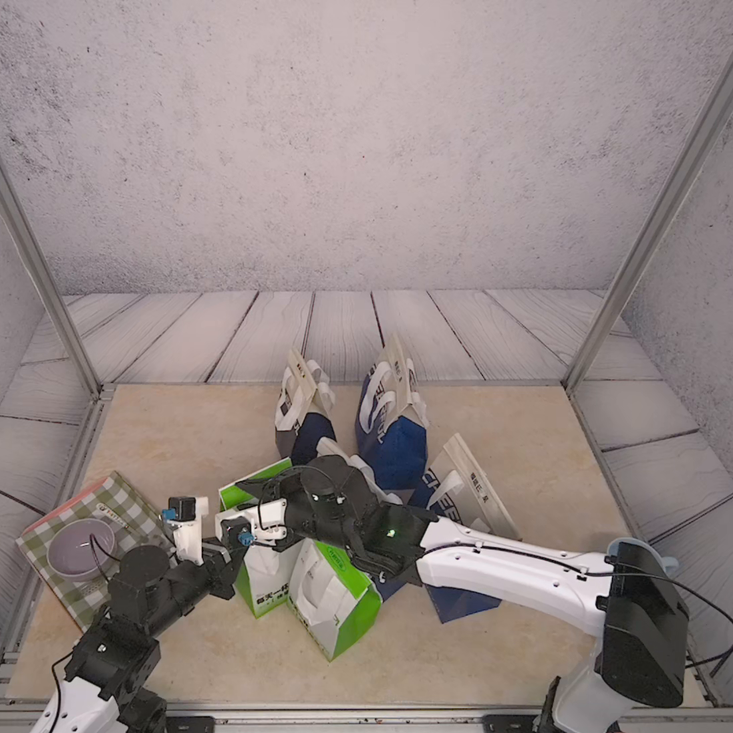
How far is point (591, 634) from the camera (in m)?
0.46
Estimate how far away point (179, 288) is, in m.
1.07
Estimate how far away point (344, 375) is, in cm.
125.0
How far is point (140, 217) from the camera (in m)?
0.96
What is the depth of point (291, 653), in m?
0.84
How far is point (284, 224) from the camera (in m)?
0.97
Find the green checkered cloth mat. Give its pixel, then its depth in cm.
(109, 500), 102.3 cm
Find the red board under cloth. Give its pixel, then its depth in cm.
(109, 476), 105.3 cm
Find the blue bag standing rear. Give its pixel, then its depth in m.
(393, 421), 0.938 m
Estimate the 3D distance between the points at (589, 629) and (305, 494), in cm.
30.0
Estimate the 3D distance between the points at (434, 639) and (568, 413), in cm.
65.2
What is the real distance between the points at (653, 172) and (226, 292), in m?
0.82
